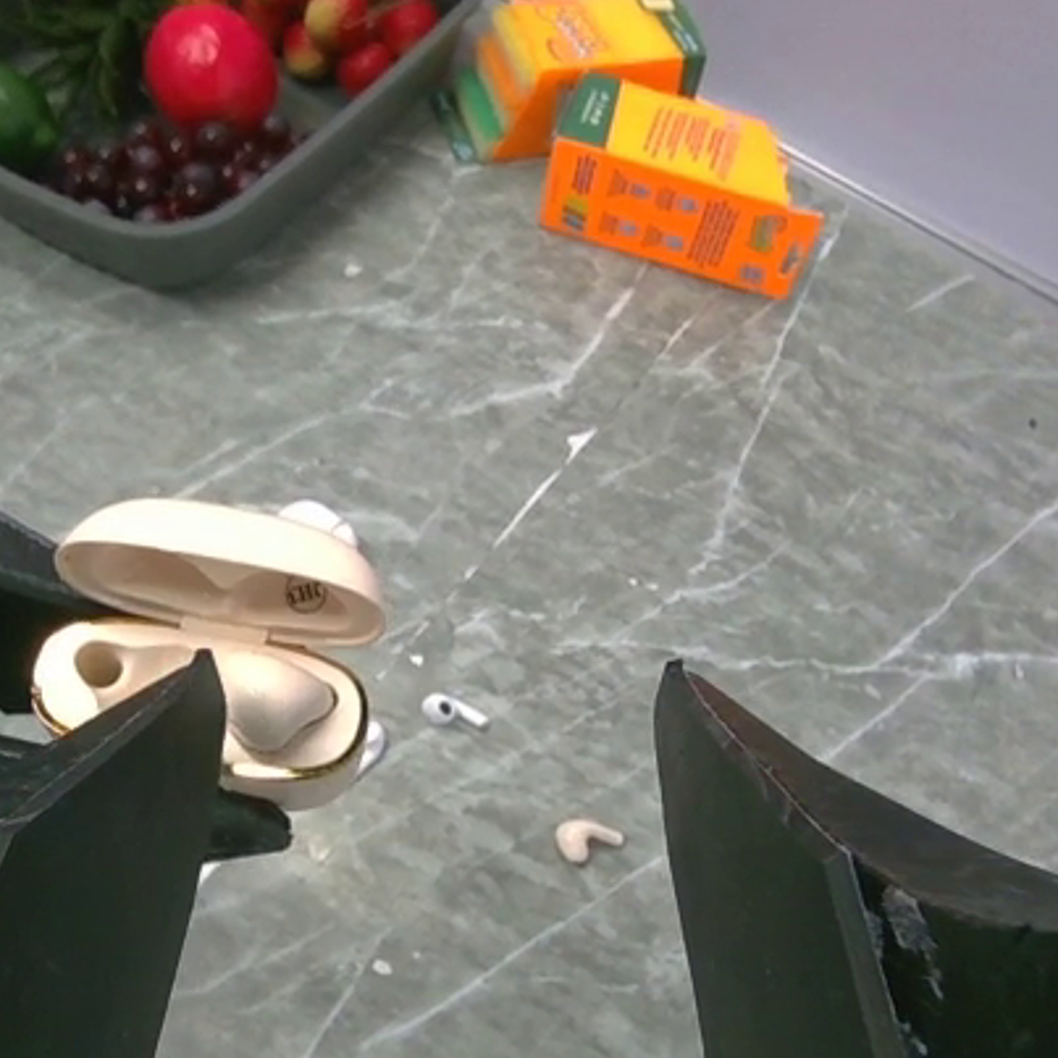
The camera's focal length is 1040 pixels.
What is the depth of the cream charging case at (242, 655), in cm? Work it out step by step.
Real size ≈ 4.7 cm
Edge pixels: (80, 624), (358, 677)
Size in pixels = √((358 - 80)² + (677 - 624)²) = 283 px
Distance from the camera = focal length × real size / size in pixels = 1040 × 4.7 / 283 = 17.3 cm
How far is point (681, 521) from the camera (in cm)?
55.8
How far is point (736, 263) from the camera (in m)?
0.629
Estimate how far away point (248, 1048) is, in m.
0.414
